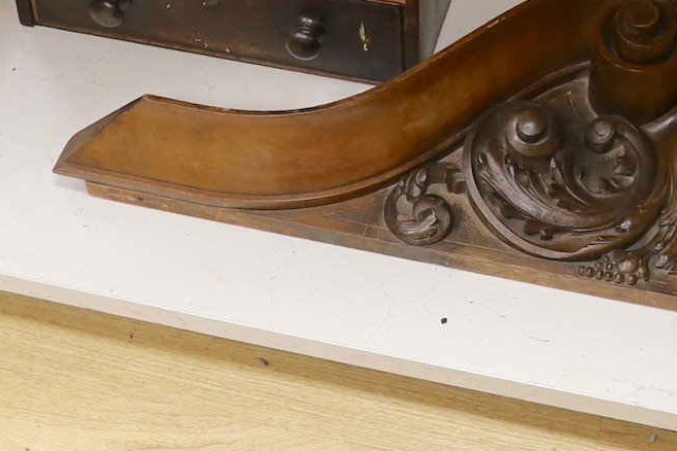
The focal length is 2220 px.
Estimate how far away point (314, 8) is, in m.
1.759
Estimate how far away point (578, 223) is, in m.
1.663
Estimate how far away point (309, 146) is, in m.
1.688
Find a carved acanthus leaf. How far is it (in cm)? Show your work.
Pixel: (561, 180)
Edge pixels: (464, 157), (661, 206)
Size in the image = sqrt((661 - 464)**2 + (206 - 157)**2) = 203 px
True size ~ 15.3 cm
Distance = focal length * true size / size in the image = 2220 * 15.3 / 203 = 167.3 cm
